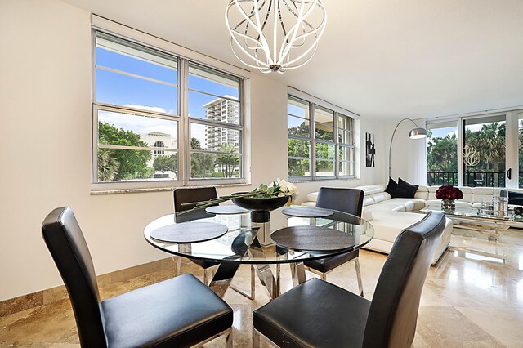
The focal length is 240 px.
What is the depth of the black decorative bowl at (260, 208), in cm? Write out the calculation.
Endpoints: (232, 201), (288, 200)
Real span ≈ 35.2 cm
Span in the image = √((288 − 232)² + (201 − 200)²) = 56 px
Depth = focal length × real span ÷ span in the image = 240 × 35.2 ÷ 56 = 150.9 cm
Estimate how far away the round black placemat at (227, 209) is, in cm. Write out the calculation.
Endpoints: (205, 209), (248, 209)
Real span ≈ 34.7 cm
Span in the image = 248 − 205 = 43 px
Depth = focal length × real span ÷ span in the image = 240 × 34.7 ÷ 43 = 193.7 cm
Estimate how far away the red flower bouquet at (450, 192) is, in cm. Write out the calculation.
Endpoints: (435, 193), (463, 193)
Real span ≈ 40.2 cm
Span in the image = 463 − 435 = 28 px
Depth = focal length × real span ÷ span in the image = 240 × 40.2 ÷ 28 = 344.6 cm
